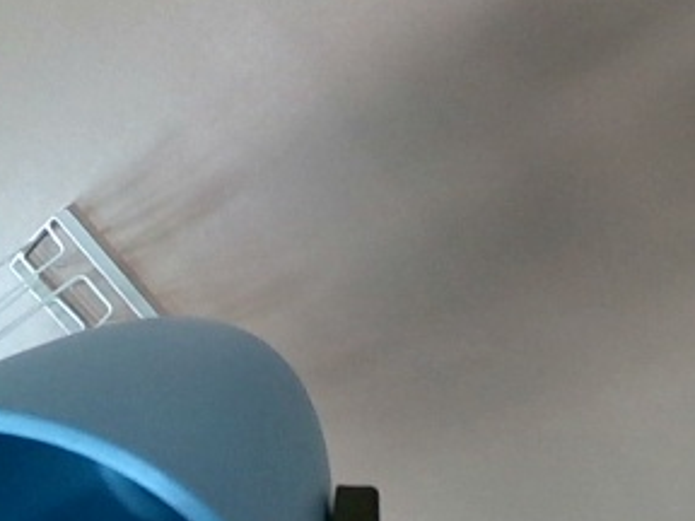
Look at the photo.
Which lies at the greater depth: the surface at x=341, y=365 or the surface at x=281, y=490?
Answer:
The surface at x=341, y=365.
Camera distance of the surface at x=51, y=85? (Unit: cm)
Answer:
69.7 centimetres.
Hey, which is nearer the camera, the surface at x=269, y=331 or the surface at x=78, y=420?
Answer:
The surface at x=78, y=420.
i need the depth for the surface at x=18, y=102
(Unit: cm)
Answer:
73.4 centimetres.
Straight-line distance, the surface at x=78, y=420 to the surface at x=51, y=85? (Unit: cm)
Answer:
62.8 centimetres.
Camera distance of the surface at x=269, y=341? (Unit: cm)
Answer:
72.6 centimetres.
